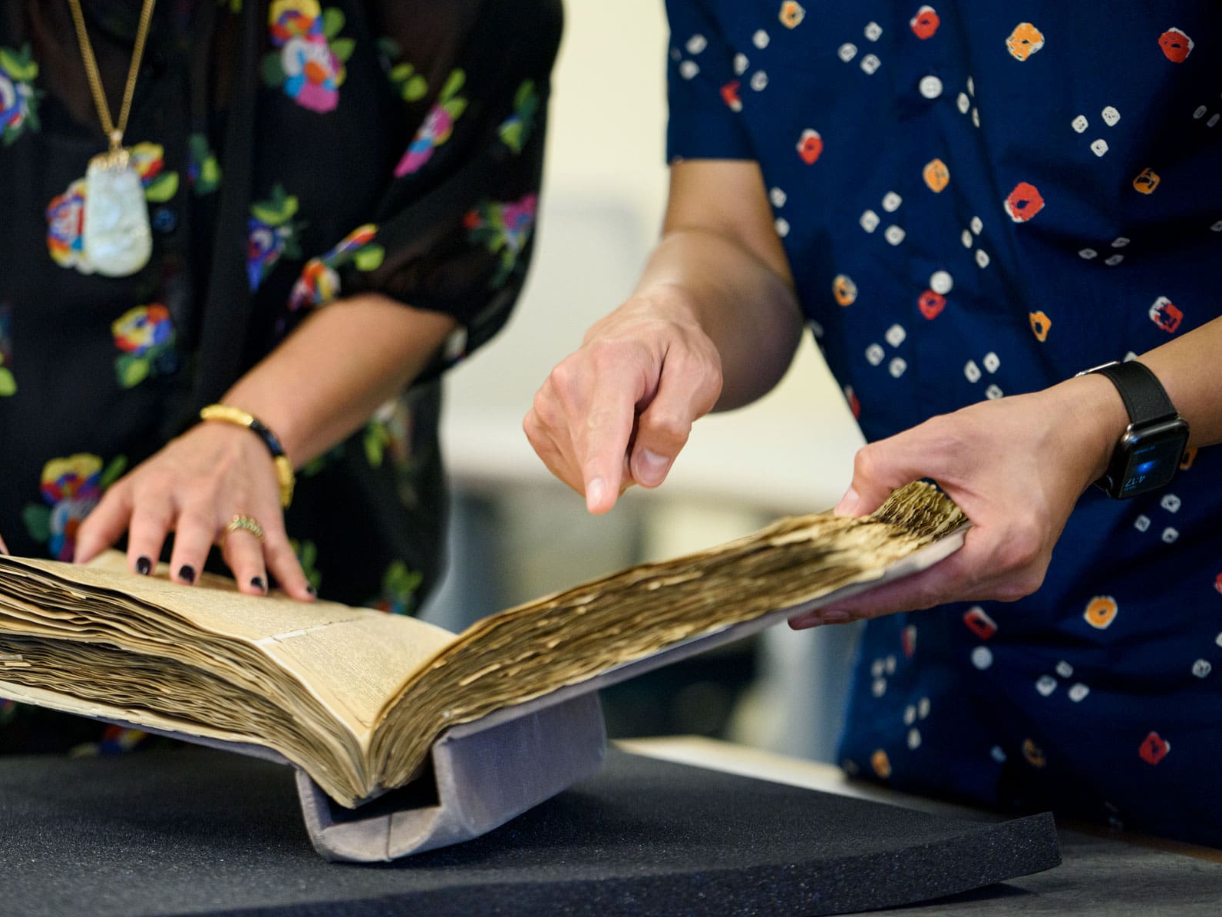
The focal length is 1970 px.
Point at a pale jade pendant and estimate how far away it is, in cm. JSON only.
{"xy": [115, 216], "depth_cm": 101.5}
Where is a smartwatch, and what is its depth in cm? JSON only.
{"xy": [1144, 434], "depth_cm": 74.3}
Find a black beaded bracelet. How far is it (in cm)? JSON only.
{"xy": [265, 438], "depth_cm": 97.0}
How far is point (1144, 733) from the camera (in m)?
0.857
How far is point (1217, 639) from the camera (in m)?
0.844
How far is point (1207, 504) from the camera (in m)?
0.846
